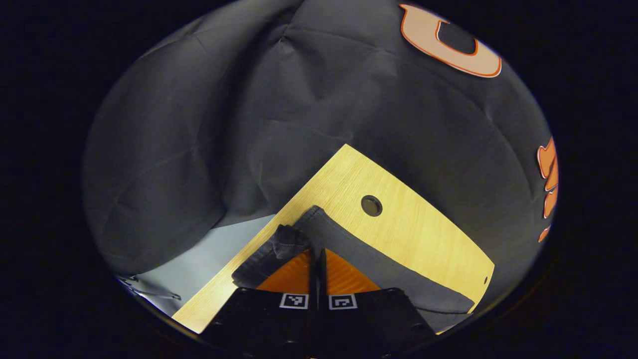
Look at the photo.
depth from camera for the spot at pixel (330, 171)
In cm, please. 36.8 centimetres
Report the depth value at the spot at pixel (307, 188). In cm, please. 32.3 centimetres
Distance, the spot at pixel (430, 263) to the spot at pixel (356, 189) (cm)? 31.6 centimetres
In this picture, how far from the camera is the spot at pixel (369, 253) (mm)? 272 millimetres
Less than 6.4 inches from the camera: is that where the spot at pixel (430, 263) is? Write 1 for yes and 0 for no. 0
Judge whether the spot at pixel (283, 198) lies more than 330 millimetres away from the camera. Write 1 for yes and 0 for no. 1
